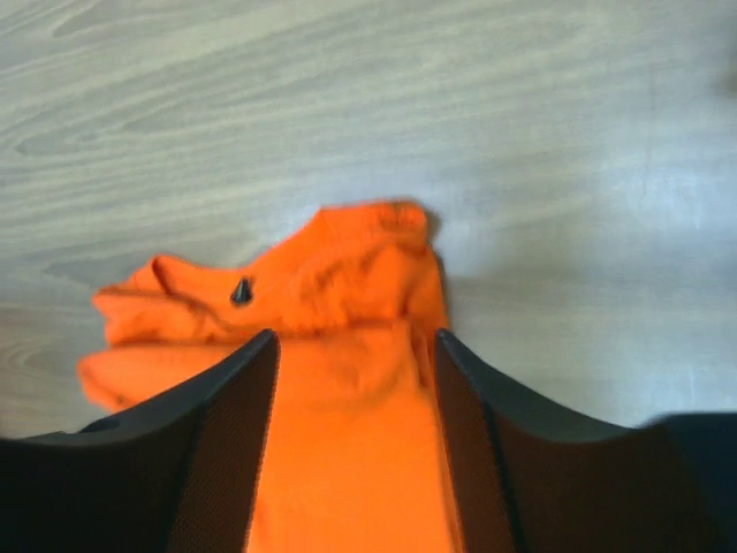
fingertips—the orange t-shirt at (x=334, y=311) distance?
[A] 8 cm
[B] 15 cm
[A] 8 cm
